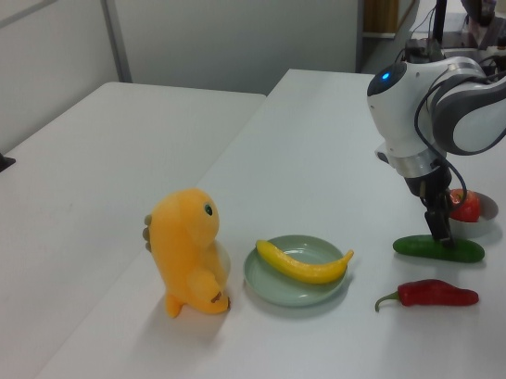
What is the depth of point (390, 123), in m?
0.887
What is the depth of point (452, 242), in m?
1.024
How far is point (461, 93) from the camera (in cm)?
79.7
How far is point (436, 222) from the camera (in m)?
0.974
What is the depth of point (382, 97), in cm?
86.4
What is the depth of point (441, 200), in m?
1.000
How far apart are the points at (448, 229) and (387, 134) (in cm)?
21.9
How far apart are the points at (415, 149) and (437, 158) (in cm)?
4.8
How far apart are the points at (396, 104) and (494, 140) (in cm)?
15.2
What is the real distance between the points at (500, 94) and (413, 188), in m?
0.249
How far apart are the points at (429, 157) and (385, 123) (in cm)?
9.9
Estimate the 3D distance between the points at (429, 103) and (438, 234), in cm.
24.8
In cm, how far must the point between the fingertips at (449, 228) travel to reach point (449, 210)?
4.4
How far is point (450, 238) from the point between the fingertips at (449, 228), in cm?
5.5
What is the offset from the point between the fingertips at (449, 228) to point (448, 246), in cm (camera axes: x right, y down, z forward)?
-1.8, 3.3, -4.2
